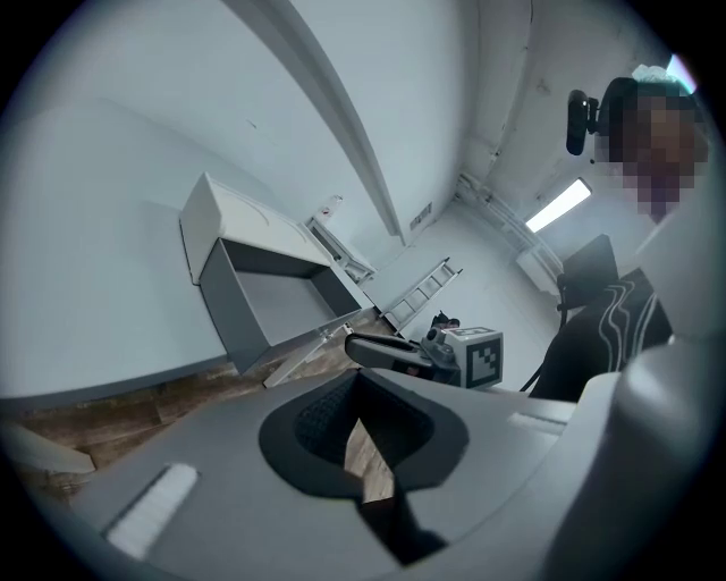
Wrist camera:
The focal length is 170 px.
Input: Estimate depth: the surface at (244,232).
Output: Estimated at 17.3 cm.
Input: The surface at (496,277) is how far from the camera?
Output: Depth: 289.2 cm.
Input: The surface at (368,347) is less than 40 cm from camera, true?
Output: yes
